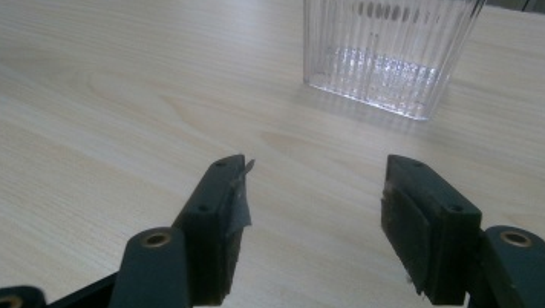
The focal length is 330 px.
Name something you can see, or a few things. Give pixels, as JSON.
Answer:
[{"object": "clear ribbed cup", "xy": [389, 43]}]

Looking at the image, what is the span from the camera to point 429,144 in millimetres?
208

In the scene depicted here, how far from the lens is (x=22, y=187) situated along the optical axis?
0.19m

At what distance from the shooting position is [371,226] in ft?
0.54

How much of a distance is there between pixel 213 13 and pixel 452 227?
0.36 m

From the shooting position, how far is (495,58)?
28.9 centimetres

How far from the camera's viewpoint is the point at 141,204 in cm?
17.8

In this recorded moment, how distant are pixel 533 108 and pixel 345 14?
160 mm

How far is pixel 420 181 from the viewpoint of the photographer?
0.265 ft

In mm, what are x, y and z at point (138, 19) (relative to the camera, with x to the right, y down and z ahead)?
(-139, -140, 352)

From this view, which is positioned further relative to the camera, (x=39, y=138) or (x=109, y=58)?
(x=109, y=58)

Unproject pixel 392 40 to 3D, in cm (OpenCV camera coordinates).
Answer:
(7.2, -6.8, 19.7)

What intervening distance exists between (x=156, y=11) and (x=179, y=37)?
0.07 m

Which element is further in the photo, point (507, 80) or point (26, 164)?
point (507, 80)

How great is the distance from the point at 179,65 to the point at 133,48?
57 mm

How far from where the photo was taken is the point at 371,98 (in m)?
0.23

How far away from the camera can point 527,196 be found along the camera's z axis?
0.18 meters

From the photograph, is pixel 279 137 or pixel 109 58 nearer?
pixel 279 137
